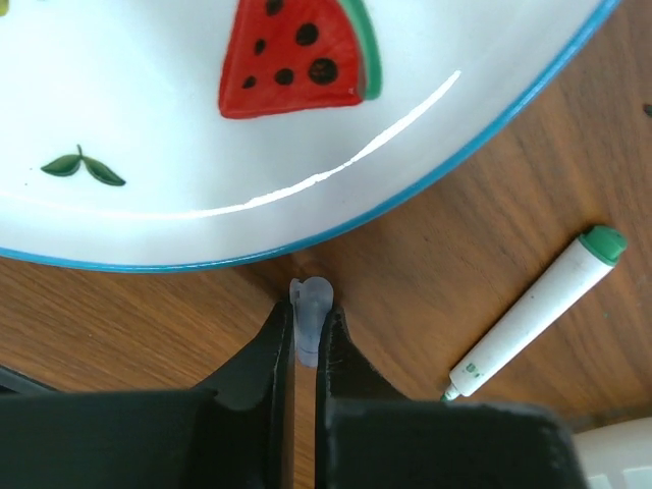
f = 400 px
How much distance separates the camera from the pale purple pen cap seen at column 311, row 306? Depth: 13.4cm.
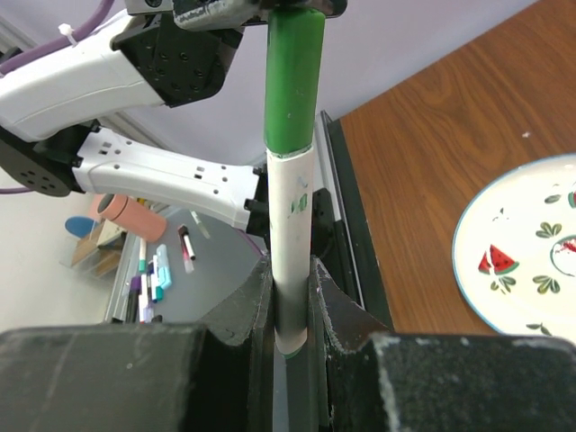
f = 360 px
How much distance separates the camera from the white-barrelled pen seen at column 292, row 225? Depth: 10.0cm.
